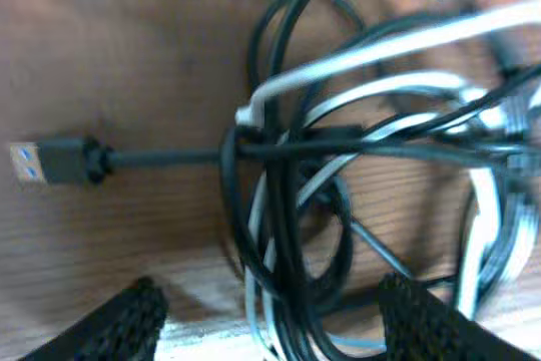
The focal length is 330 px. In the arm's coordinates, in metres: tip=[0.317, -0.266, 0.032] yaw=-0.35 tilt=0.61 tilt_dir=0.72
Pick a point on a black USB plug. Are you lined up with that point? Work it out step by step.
Black USB plug: at (46, 163)
Where the gripper would land if lowered straight down: (235, 270)
Gap right in the image ≈ -0.066 m
Gap up in the image ≈ 0.039 m
Image right, in the arm's axes = (cos(yaw), sin(yaw)) = (cos(-0.35), sin(-0.35)) = (0.939, -0.343)
Image up, in the arm's axes = (-sin(yaw), cos(yaw)) = (0.343, 0.939)
Move = gap right · image right + gap up · image up = -0.066 · (0.939, -0.343) + 0.039 · (0.343, 0.939) = (-0.049, 0.059) m
Goal = tip + move = (0.317, -0.266) + (-0.049, 0.059) = (0.268, -0.207) m
Length of the move = √((-0.049)² + 0.059²) = 0.077 m
Lined up (within 0.02 m)? 0.077 ≥ 0.02, so no
